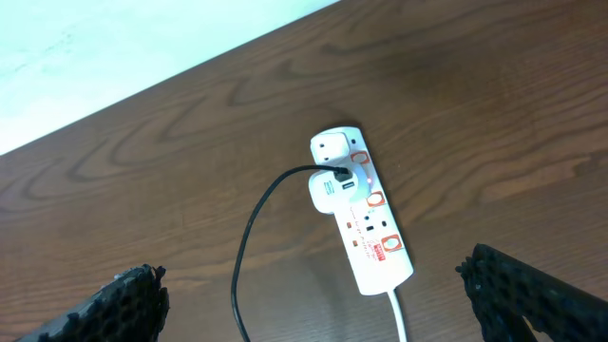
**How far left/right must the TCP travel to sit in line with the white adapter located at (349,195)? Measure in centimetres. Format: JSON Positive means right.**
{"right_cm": 5.2}

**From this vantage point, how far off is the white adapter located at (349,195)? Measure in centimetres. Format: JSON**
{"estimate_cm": 34.7}

